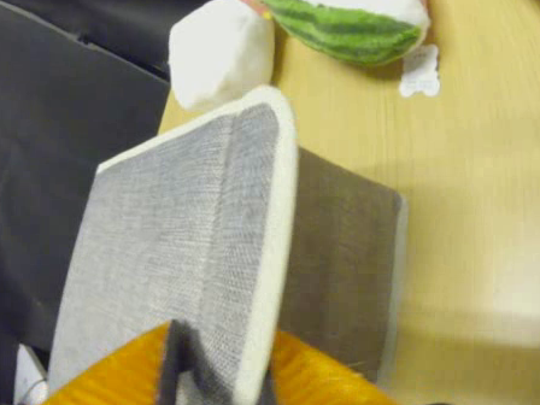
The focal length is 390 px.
Estimate the camera's range to the spot at pixel (152, 82).
roughly 99.5 cm
At what distance from the camera does the light wooden table located at (523, 136) appear?
roughly 22.0 cm
How far is the light wooden table located at (523, 136) to the spot at pixel (436, 176)?
roughly 7.4 cm
Checking: how far is the spot at pixel (444, 52) from my camera right now?
roughly 28.1 cm
